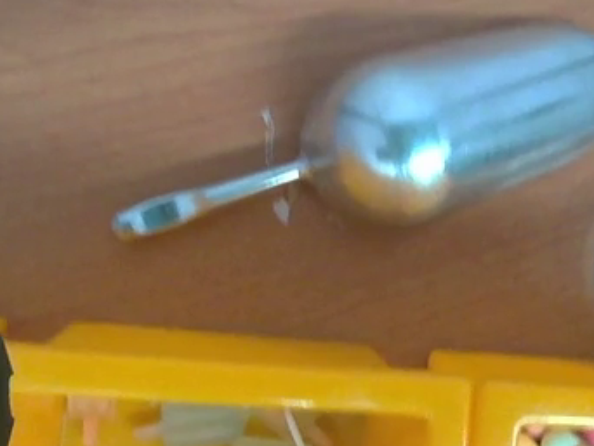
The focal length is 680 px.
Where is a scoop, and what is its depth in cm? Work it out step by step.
Location: (428, 129)
Edge pixels: (339, 78), (397, 225)
Size in pixels = sqrt((397 - 339)^2 + (225 - 78)^2) = 158 px
Physical size: about 5.1 cm
Distance = focal length * physical size / size in pixels = 680 * 5.1 / 158 = 21.9 cm
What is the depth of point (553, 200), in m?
0.246
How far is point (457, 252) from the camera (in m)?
0.240
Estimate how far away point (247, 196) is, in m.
0.233
